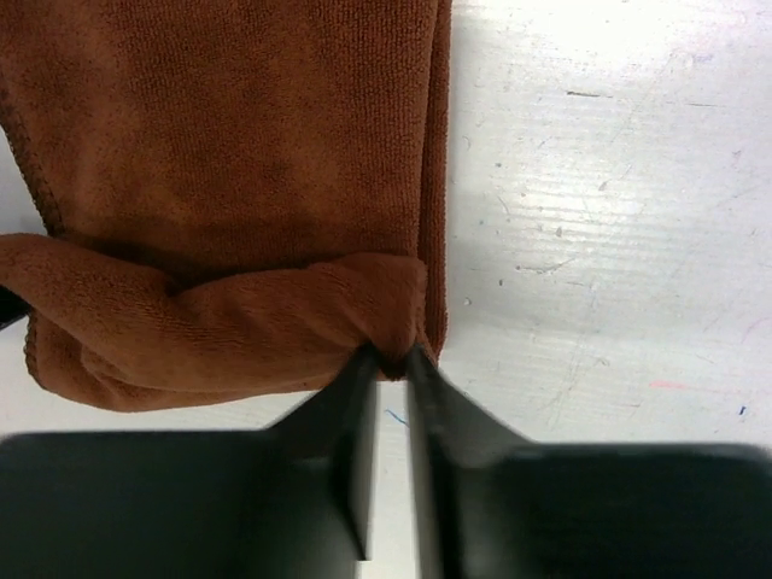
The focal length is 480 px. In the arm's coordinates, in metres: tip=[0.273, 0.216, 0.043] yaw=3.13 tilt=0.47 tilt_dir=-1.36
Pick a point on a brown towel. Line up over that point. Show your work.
Brown towel: at (232, 162)
Where the gripper would land: (391, 354)
Error right in the image ≈ -0.054 m
Error up in the image ≈ 0.054 m
Image right, in the arm's axes = (cos(yaw), sin(yaw)) = (cos(3.13), sin(3.13)) = (-1.000, 0.012)
Image up, in the arm's axes = (-sin(yaw), cos(yaw)) = (-0.012, -1.000)
Move = error right × image right + error up × image up = -0.054 × (-1.000, 0.012) + 0.054 × (-0.012, -1.000) = (0.053, -0.055) m
Target = tip + move = (0.273, 0.216) + (0.053, -0.055) = (0.326, 0.161) m
Distance to move = √(0.053² + (-0.055)²) = 0.076 m
Lined up before the move (within 0.02 m)? 0.076 ≥ 0.02, so no
